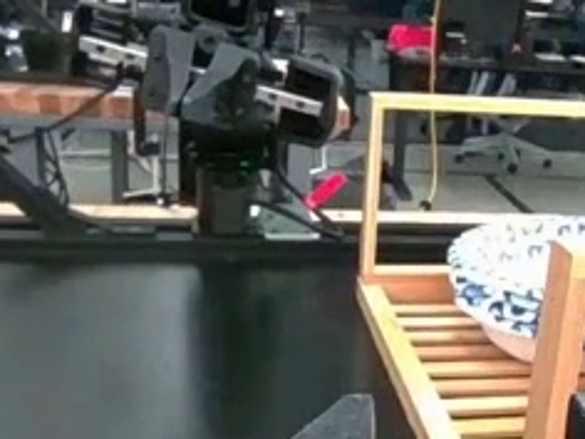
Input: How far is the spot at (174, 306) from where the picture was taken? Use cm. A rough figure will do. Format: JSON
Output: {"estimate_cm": 62}
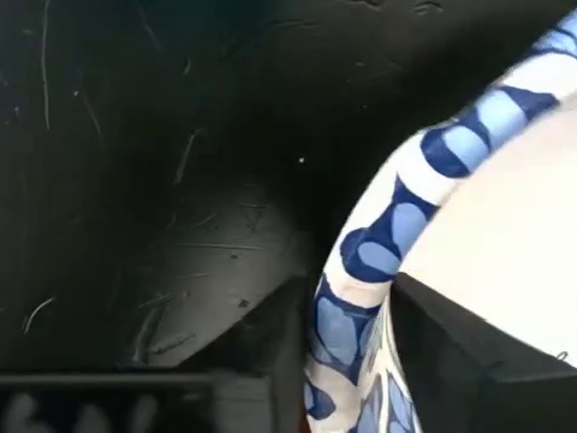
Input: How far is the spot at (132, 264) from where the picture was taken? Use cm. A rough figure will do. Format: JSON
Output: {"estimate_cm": 13}
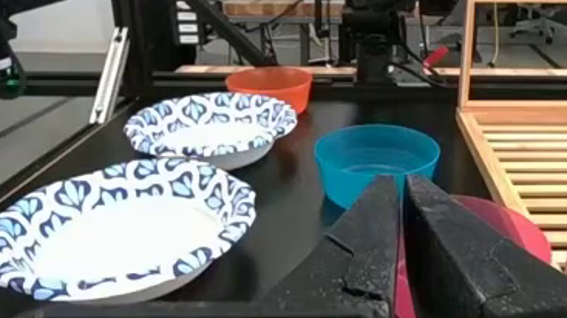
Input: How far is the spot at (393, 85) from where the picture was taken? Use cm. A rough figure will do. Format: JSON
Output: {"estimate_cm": 71}
